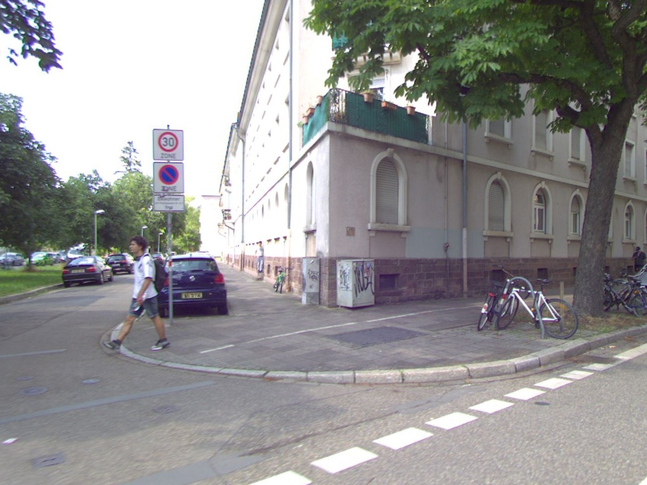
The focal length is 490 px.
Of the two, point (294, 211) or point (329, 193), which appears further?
point (294, 211)

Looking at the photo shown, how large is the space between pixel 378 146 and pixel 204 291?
5403mm

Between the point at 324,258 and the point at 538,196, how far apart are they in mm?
9873

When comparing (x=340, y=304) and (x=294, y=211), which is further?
(x=294, y=211)

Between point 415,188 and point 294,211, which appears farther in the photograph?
point 294,211

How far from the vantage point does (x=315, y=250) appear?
1302 centimetres

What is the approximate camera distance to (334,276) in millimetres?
11206

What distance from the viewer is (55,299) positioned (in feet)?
52.8

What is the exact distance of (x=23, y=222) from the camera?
25316 millimetres

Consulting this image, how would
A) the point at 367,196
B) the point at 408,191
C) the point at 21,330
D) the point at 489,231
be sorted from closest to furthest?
the point at 21,330 < the point at 367,196 < the point at 408,191 < the point at 489,231

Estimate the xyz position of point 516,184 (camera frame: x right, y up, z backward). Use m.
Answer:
(6.56, 1.88, -16.63)

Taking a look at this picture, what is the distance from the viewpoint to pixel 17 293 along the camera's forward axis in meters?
18.3

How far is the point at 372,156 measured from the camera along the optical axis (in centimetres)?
1209

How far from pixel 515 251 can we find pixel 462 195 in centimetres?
351

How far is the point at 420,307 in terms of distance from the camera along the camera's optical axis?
11019 millimetres

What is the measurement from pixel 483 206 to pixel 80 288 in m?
16.7

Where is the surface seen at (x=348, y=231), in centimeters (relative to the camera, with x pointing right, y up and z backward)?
(59, 25, -1155)

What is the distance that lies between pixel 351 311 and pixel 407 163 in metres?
4.50

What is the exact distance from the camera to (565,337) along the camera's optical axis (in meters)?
8.23

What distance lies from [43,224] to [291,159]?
17.7 meters

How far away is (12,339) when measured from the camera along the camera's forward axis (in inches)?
324

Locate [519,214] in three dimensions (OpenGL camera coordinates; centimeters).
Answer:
(670, 91, -1676)

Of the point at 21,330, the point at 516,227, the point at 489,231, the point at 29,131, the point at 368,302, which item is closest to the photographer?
the point at 21,330
